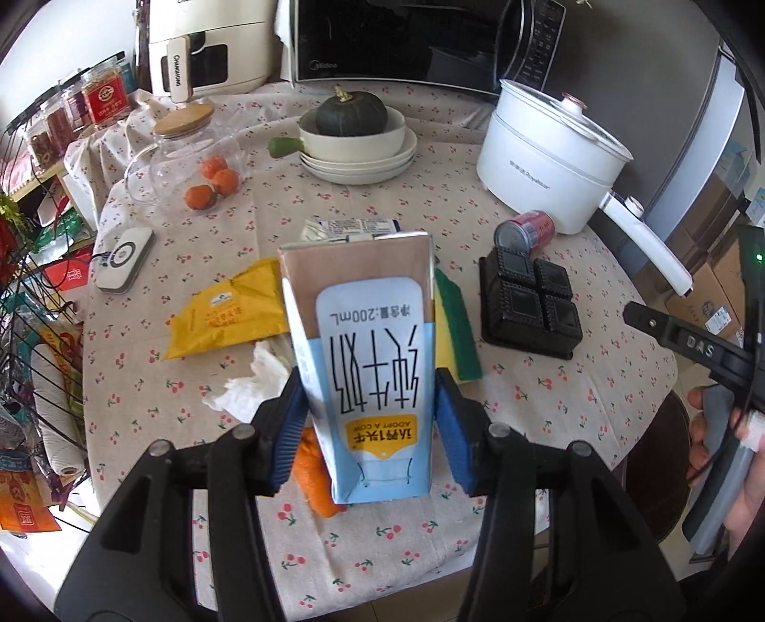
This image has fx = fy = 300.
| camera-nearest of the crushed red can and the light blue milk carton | the light blue milk carton |
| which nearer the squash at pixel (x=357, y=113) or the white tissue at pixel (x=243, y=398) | the white tissue |
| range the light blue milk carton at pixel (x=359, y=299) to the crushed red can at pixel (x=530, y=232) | 28 cm |
